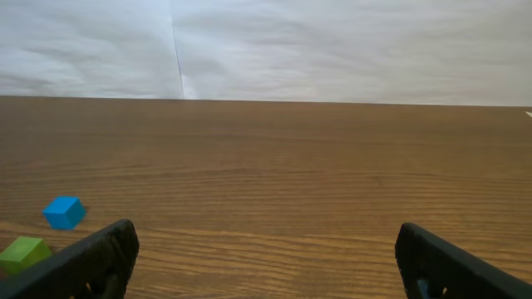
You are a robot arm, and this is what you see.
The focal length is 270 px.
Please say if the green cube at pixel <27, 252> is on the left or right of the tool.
Left.

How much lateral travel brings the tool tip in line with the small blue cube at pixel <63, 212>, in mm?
Just about 232 millimeters to the left.

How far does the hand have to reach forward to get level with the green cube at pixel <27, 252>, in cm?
About 10.5 centimeters, forward only.

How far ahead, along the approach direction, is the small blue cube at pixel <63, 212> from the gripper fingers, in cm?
About 16.0 centimeters.

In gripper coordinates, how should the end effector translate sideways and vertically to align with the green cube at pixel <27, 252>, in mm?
It's 230 millimeters to the left and 133 millimeters down.

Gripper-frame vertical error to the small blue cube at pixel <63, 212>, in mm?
Shift 131 millimeters down.

